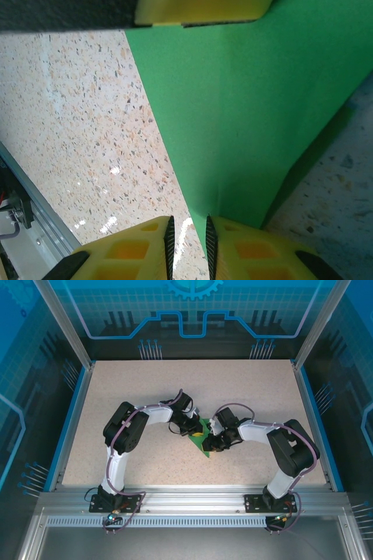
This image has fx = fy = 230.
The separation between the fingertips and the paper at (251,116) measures 5 cm.
